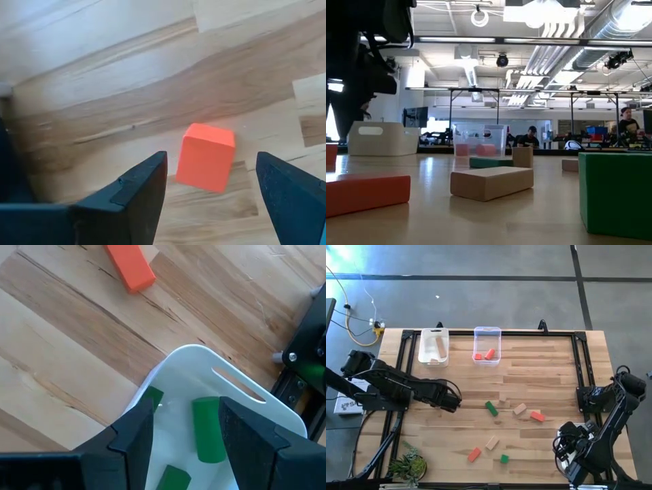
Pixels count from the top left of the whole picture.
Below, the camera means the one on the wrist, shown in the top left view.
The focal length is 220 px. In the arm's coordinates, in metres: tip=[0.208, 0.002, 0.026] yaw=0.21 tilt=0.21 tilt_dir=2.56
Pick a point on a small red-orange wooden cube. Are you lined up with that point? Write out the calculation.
Small red-orange wooden cube: at (206, 156)
Spot straight below the gripper: (217, 154)
Gap right in the image ~ -0.006 m
Gap up in the image ~ -0.001 m
Image right, in the arm's axes = (cos(yaw), sin(yaw)) = (cos(0.21), sin(0.21)) = (0.978, 0.208)
Image up, in the arm's axes = (-sin(yaw), cos(yaw)) = (-0.208, 0.978)
Move = gap right * image right + gap up * image up = -0.006 * (0.978, 0.208) + (-0.001) * (-0.208, 0.978) = (-0.006, -0.002) m
New position = tip + move = (0.208, 0.002) + (-0.006, -0.002) = (0.202, 0.000) m
Distance to move = sqrt((-0.006)**2 + (-0.002)**2) = 0.006 m
Lined up (within 0.02 m)? 0.006 < 0.02, so yes
